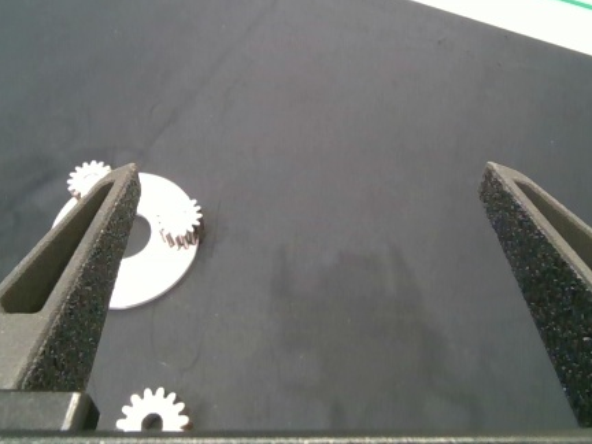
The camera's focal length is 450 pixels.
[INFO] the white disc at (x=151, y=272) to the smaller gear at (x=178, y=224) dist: 5.0 cm
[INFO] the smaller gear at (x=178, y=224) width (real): 4.0 cm
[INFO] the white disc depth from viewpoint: 40.3 cm
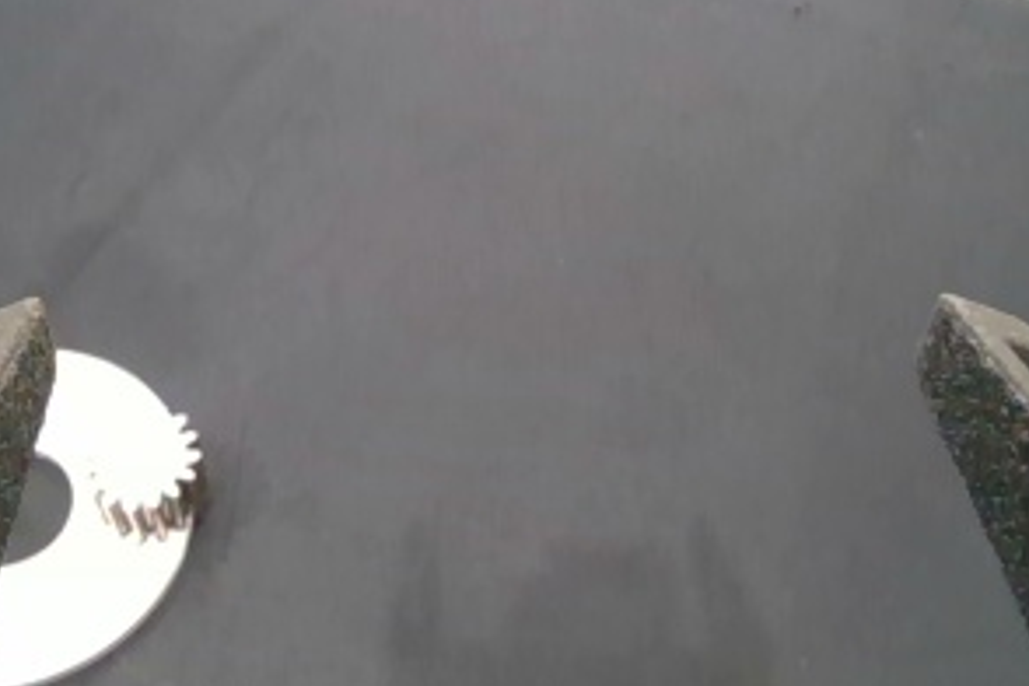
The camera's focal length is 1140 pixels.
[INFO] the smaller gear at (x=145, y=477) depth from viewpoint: 40.6 cm
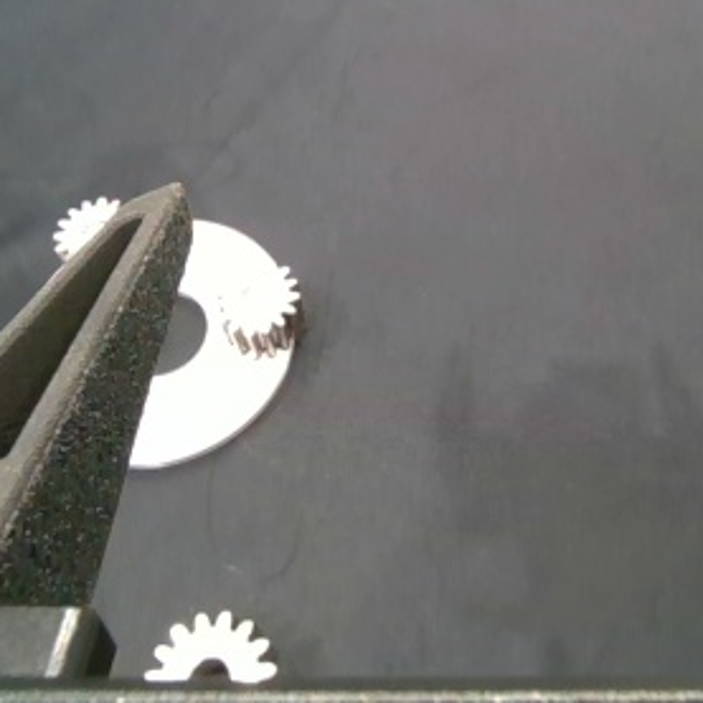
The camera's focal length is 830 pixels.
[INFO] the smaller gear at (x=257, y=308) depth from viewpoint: 41.0 cm
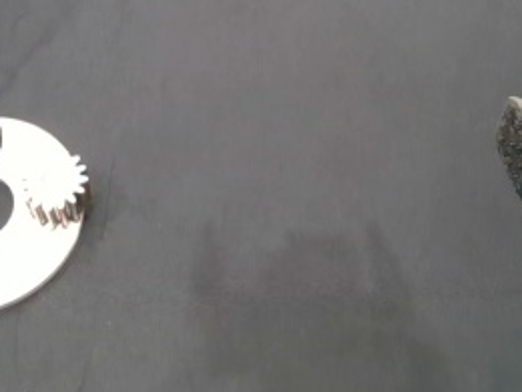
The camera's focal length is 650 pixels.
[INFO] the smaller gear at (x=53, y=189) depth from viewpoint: 40.5 cm
